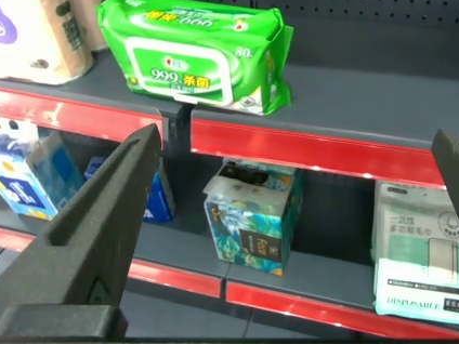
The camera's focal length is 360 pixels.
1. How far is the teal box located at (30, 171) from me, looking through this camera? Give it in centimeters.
~70.8 centimeters
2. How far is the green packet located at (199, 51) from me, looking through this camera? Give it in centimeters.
~34.9 centimeters
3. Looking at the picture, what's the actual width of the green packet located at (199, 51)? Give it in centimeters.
~10.6 centimeters
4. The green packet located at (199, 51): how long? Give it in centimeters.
~19.0 centimeters
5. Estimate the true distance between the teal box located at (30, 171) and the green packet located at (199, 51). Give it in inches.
~21.9 inches
